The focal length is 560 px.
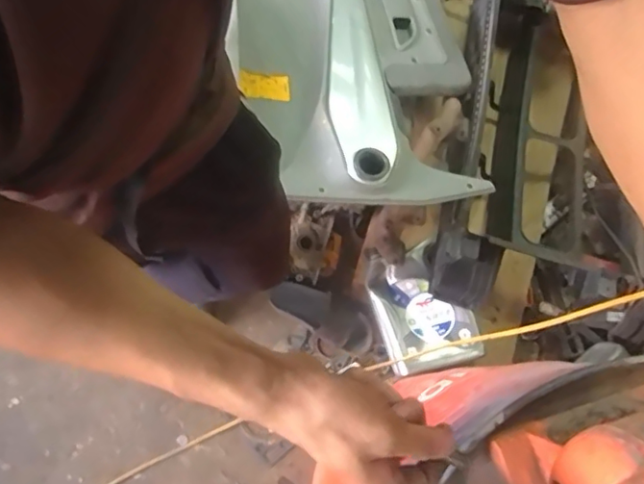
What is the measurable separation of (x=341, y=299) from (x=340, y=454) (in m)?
1.04

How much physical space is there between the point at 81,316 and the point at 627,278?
124.9cm

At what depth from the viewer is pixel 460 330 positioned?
1298 millimetres

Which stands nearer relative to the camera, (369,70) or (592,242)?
(369,70)

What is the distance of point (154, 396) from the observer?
1358 millimetres

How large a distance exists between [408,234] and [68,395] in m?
0.92

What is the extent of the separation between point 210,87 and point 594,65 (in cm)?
37.8

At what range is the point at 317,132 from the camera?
110.8cm

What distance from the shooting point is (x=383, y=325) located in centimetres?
136.2

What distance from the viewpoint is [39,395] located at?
134.7 cm

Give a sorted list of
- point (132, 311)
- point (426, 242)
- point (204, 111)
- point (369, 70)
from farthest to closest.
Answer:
point (426, 242) → point (369, 70) → point (204, 111) → point (132, 311)

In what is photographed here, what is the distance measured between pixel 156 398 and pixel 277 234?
0.79m

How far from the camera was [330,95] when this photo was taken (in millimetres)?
1161

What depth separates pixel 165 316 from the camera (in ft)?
1.21

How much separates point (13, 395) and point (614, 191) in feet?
5.09

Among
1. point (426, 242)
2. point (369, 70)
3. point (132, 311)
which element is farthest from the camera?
point (426, 242)

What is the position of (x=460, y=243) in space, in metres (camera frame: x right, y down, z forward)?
(0.295, 0.004, 1.209)

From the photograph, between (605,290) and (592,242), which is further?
(592,242)

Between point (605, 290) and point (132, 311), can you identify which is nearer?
point (132, 311)

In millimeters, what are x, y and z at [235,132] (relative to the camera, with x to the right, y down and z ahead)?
(-95, -119, 604)

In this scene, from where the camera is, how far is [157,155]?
0.51m

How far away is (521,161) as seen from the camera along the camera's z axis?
1374 millimetres

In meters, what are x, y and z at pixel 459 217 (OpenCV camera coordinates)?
(0.293, -0.052, 1.208)
